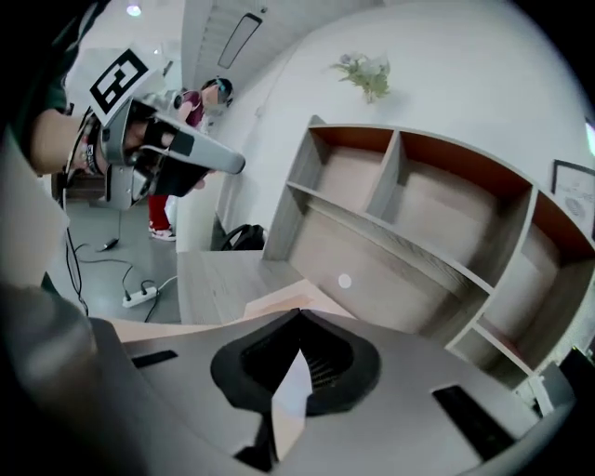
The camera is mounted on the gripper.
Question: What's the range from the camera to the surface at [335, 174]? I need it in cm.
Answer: Around 50.7 cm.

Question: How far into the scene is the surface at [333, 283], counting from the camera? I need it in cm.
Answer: That's 50.4 cm.

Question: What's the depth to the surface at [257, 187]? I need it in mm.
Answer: Somewhere near 972 mm.

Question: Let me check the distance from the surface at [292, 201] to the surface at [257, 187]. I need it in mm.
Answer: Close to 552 mm.

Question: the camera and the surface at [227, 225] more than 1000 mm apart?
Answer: Yes

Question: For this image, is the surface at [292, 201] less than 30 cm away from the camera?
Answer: No

